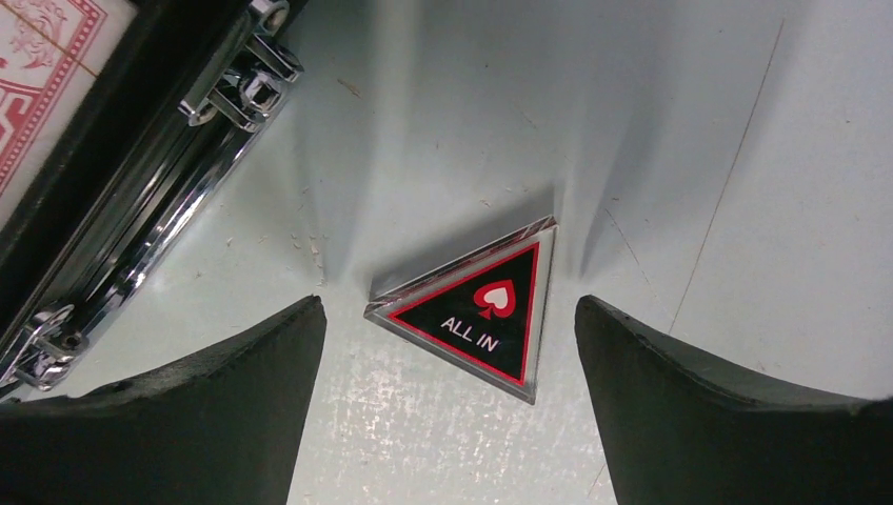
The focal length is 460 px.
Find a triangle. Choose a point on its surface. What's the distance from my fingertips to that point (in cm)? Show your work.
Where the fingertips would meet: pixel (447, 307), depth ≈ 14.9 cm
Triangle: pixel (467, 310), depth ≈ 15.3 cm
Ahead = object depth - fingertip depth = 15.3 - 14.9 = 0.4 cm
Right of the fingertips ≈ 0.6 cm
Down from the fingertips ≈ 0.2 cm
Straight-line distance = sqrt(ahead^2 + right^2 + down^2) = sqrt(0.4^2 + 0.6^2 + 0.2^2) = 0.7 cm
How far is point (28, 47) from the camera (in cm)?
10.2
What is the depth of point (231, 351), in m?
0.097
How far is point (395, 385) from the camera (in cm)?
17.5
